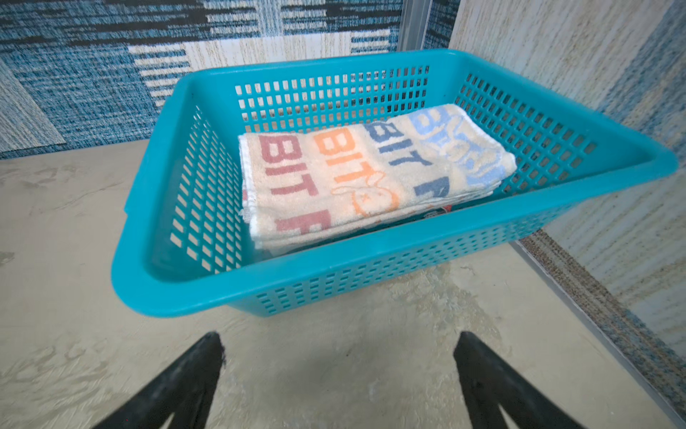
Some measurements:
Input: nearest to the jaws — the lettered towel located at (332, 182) or the teal basket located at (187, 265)?
Output: the teal basket
